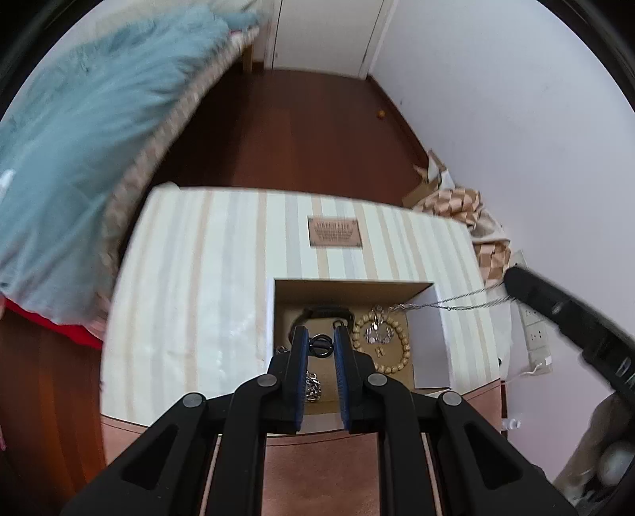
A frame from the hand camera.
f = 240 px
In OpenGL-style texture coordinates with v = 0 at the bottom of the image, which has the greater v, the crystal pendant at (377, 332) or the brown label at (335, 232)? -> the brown label
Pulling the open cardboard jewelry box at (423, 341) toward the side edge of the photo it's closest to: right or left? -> right
